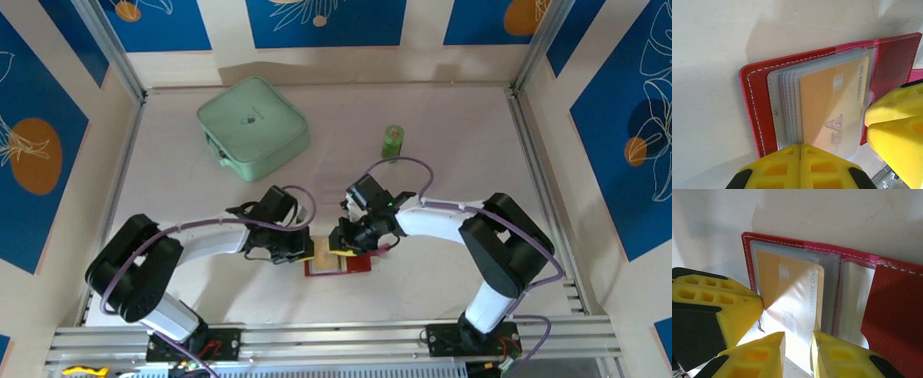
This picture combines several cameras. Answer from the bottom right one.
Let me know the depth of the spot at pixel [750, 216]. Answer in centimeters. Around 11.5 centimeters
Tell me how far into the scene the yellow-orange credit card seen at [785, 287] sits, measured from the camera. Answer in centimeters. Around 10.0 centimeters
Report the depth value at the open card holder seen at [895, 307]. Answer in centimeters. Around 6.7 centimeters
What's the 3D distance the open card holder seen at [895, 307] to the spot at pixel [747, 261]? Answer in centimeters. Around 10.8 centimeters
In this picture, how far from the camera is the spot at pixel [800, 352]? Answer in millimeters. Around 117 millimeters
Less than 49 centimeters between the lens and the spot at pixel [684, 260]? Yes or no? Yes
